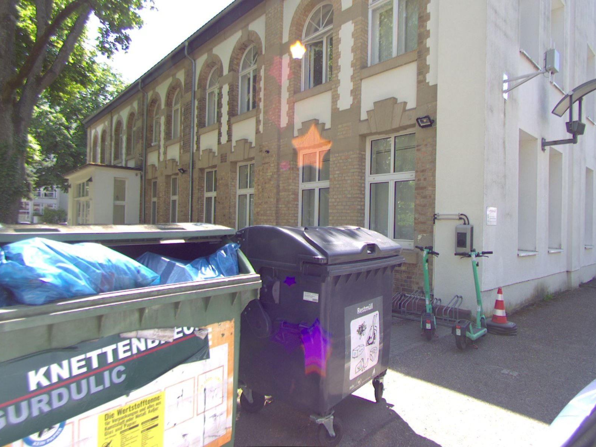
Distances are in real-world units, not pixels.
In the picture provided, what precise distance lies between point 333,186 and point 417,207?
209 centimetres

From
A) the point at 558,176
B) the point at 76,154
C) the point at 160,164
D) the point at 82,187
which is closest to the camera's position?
the point at 558,176

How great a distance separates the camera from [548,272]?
8.20 m

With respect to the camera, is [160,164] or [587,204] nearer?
[587,204]

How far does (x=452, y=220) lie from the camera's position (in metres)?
6.27

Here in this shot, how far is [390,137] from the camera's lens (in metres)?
7.96

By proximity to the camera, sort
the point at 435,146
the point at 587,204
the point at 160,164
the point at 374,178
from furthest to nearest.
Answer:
the point at 160,164, the point at 587,204, the point at 374,178, the point at 435,146

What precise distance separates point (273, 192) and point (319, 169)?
1.43 meters

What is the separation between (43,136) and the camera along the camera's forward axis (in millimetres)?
28118

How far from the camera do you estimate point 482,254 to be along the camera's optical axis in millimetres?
5131

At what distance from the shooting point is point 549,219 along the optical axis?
931 centimetres

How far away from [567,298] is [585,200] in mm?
5236

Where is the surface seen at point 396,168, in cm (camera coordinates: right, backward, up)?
(210, -801, 113)

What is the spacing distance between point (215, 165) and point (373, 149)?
20.7 feet

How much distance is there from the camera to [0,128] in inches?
317

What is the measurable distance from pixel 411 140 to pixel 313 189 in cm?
292

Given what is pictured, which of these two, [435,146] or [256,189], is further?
[256,189]

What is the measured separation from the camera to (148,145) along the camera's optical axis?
16.7 metres

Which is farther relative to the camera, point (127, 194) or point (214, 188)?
point (127, 194)

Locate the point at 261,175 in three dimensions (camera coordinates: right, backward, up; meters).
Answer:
(-1.03, -10.28, 1.29)

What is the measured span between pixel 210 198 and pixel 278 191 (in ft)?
14.9

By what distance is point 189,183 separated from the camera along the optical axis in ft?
43.6

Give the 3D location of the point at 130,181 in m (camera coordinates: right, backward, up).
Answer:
(-7.70, -16.67, 1.84)
